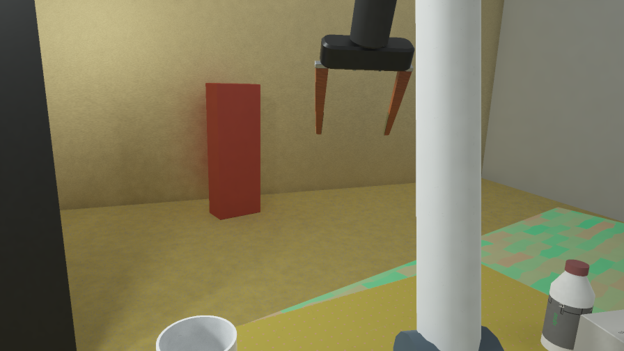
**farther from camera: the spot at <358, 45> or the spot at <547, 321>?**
The spot at <547, 321>, by depth.

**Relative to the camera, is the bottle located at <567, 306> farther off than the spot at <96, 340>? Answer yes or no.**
No.

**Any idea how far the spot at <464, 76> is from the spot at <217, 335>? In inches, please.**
Roughly 16in.

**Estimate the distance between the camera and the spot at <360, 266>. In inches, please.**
Its depth is about 93in.

